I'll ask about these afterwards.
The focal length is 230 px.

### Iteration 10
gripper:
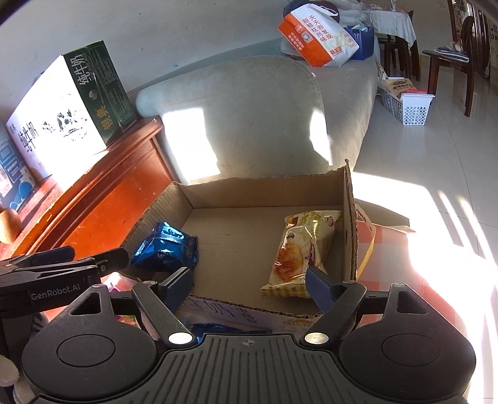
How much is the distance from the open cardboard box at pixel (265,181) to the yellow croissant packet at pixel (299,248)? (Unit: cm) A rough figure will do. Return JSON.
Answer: {"answer_cm": 13}

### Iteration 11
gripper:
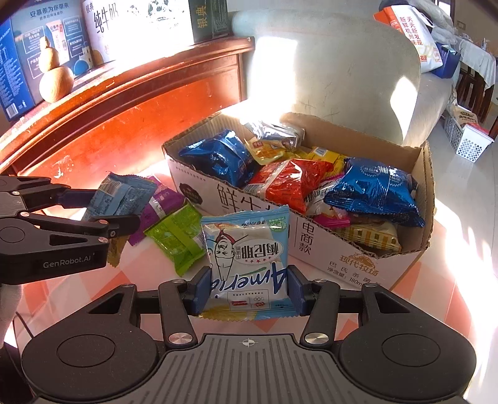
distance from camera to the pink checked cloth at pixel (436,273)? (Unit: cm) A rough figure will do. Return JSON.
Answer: {"answer_cm": 21}
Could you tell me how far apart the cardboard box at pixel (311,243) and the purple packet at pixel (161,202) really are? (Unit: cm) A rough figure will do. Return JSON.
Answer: {"answer_cm": 19}
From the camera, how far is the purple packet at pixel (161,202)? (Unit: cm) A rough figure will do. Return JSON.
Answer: {"answer_cm": 28}
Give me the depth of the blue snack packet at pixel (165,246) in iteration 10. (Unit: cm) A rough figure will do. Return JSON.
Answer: {"answer_cm": 29}
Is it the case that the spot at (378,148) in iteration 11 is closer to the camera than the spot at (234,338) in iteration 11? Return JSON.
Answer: {"answer": false}
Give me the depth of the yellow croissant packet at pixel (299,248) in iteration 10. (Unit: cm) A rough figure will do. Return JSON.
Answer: {"answer_cm": 25}
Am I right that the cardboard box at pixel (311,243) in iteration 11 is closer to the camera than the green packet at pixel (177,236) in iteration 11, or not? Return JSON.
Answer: {"answer": true}
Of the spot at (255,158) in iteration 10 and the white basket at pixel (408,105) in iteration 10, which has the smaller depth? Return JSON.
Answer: {"answer": "spot at (255,158) in iteration 10"}
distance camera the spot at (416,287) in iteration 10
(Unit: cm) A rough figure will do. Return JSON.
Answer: {"answer_cm": 21}
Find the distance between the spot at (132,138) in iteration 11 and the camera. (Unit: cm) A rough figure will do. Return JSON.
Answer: {"answer_cm": 32}
